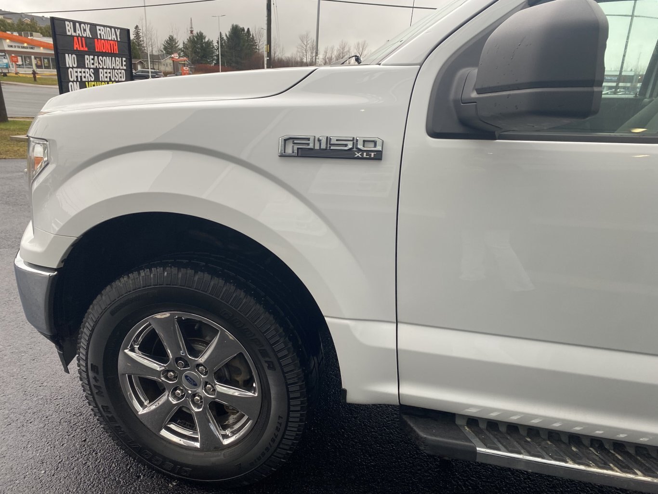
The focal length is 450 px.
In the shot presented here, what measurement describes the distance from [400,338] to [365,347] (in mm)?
115

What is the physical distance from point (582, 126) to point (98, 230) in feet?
5.46

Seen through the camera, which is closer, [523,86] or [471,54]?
[523,86]

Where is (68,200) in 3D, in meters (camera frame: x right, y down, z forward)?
(-0.93, -0.17, 1.62)

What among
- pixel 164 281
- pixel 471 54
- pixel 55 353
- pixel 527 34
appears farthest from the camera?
pixel 55 353

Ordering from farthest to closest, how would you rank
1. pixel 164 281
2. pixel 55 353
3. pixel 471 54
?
pixel 55 353
pixel 164 281
pixel 471 54

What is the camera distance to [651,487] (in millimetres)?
1338

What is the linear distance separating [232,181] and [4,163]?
8704 millimetres

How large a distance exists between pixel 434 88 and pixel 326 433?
161 cm

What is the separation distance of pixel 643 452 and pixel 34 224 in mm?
2285

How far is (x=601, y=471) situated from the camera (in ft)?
4.45

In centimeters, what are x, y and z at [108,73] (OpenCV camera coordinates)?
(-488, -384, 1001)

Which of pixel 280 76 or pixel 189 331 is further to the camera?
pixel 189 331

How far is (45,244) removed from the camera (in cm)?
171

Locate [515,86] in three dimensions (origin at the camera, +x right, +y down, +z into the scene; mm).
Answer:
(431, -371, 1042)

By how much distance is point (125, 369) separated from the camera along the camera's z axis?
68.7 inches

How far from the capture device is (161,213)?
164 centimetres

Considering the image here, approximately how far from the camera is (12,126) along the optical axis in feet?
41.1

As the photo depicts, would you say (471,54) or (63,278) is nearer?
(471,54)

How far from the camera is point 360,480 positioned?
188 cm

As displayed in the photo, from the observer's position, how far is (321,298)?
146 centimetres

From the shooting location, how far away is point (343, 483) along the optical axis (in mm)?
1867

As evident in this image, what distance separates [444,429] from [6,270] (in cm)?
388
